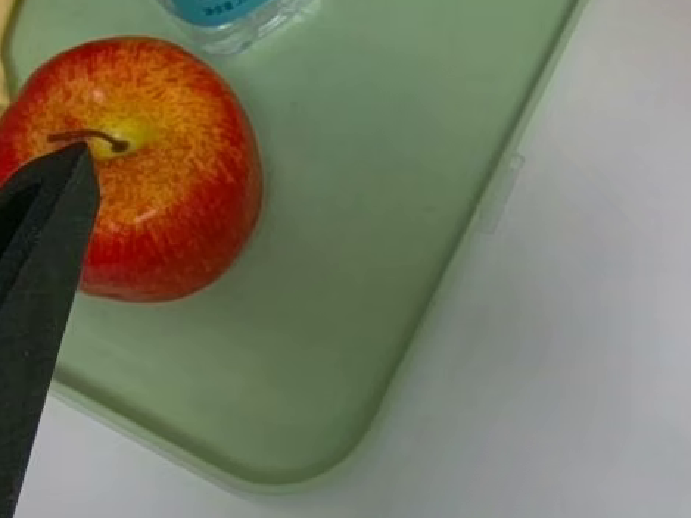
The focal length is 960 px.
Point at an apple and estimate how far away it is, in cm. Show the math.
Pixel: (125, 94)
Edges: (45, 63), (228, 270)
Apparent size = √((228 - 45)² + (270 - 63)²) = 276 px
Real size ≈ 8.0 cm
Depth = focal length × real size / apparent size = 960 × 8.0 / 276 = 27.8 cm
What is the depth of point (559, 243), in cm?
31.9
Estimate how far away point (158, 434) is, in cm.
30.7
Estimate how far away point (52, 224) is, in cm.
10.1
